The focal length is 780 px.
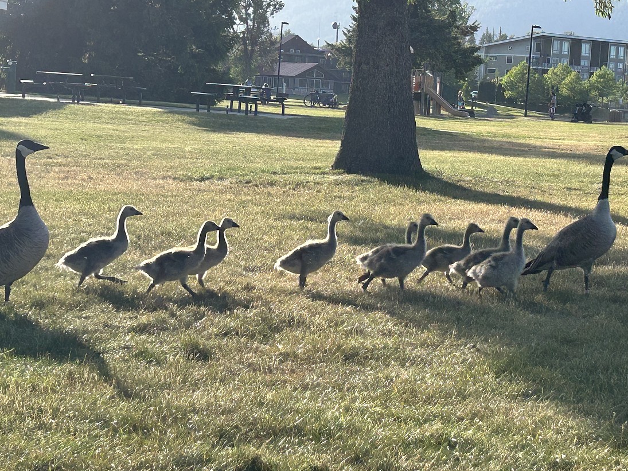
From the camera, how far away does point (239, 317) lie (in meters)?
6.68

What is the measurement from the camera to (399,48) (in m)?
16.1

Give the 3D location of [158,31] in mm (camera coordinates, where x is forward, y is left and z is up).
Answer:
(46176, 9259, 12116)

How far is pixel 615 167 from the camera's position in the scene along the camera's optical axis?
22.4 meters

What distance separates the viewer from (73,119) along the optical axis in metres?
28.0

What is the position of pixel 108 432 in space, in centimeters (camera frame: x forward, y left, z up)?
(443, 118, -113)

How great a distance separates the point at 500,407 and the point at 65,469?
2707mm

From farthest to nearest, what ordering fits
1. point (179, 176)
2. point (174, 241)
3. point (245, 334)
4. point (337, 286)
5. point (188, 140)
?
point (188, 140)
point (179, 176)
point (174, 241)
point (337, 286)
point (245, 334)

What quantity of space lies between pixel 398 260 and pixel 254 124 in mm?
24305

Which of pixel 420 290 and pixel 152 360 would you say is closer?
pixel 152 360

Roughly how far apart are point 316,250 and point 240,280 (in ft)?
2.76

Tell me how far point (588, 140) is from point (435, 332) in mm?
32230

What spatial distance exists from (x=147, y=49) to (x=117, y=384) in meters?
44.6

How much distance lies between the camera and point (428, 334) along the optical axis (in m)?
6.47

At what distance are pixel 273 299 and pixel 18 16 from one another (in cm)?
4564

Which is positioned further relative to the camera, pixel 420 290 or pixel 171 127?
pixel 171 127

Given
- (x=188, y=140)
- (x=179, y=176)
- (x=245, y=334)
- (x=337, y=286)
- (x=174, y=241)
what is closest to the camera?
(x=245, y=334)

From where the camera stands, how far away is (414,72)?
5774cm

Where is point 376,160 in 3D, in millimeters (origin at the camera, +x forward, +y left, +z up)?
(16382, -1314, 1568)

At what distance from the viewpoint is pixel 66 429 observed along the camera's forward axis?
443 cm

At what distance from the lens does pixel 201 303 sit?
716 centimetres

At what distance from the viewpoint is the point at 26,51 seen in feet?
156

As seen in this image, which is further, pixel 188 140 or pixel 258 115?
pixel 258 115
